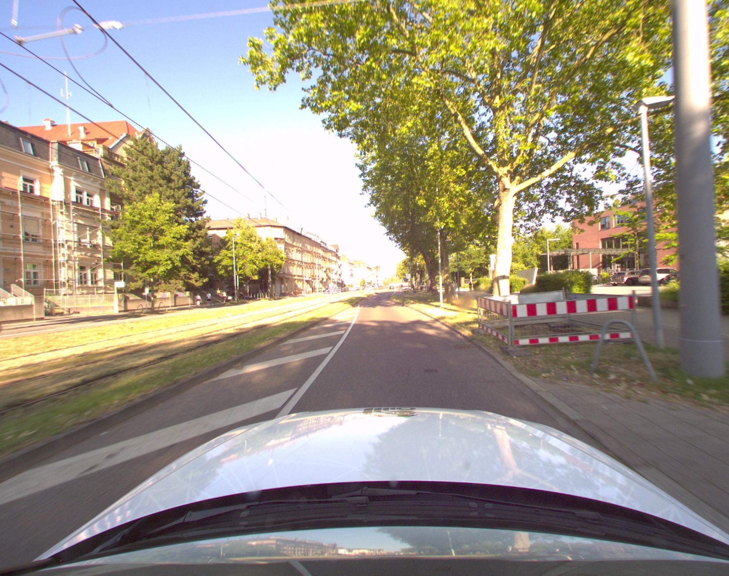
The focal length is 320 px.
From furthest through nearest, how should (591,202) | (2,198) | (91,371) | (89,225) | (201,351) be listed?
(89,225)
(2,198)
(591,202)
(201,351)
(91,371)

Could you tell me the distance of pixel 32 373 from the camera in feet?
23.5

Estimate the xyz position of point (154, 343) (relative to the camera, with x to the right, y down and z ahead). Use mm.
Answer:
(-6627, 1722, 10716)

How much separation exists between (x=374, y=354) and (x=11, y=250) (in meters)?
41.5

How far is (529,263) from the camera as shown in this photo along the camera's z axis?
248 ft

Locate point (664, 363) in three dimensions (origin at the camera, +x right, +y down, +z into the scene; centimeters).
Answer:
(445, 110, 448)

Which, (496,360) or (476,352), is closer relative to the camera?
(496,360)

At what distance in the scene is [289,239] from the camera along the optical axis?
79128mm

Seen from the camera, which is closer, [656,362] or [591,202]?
[656,362]

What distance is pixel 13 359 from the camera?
914cm

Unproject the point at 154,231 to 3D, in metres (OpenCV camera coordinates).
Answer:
(-19.50, -5.26, 31.51)

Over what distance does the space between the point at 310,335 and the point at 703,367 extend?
9.79 m

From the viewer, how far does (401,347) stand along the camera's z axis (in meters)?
8.28

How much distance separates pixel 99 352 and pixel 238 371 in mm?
5569

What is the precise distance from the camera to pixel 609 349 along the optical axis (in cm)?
586

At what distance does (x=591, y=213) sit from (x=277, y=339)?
1577 centimetres

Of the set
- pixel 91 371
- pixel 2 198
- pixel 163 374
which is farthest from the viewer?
pixel 2 198

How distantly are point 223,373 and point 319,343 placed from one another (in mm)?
3459

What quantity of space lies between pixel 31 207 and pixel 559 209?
46580 millimetres

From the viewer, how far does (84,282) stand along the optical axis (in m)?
36.9

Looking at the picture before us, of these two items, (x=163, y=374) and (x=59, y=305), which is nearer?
(x=163, y=374)

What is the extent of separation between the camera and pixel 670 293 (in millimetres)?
11570

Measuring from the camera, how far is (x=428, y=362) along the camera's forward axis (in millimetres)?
6504
